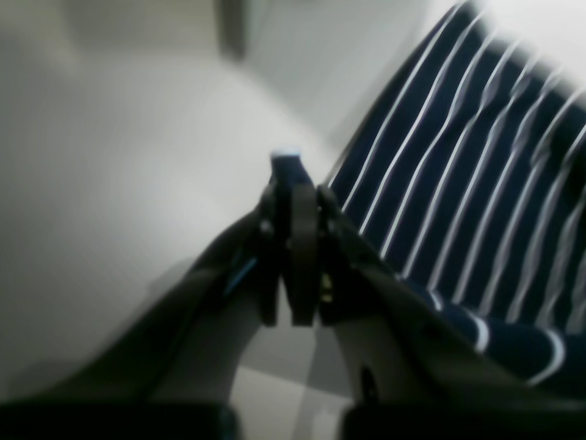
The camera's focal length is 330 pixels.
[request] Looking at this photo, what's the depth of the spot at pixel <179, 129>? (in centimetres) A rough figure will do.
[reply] approx. 33 cm
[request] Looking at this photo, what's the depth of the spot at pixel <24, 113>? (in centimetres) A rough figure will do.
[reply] approx. 33 cm
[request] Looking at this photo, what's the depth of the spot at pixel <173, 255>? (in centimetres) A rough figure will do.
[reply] approx. 29 cm
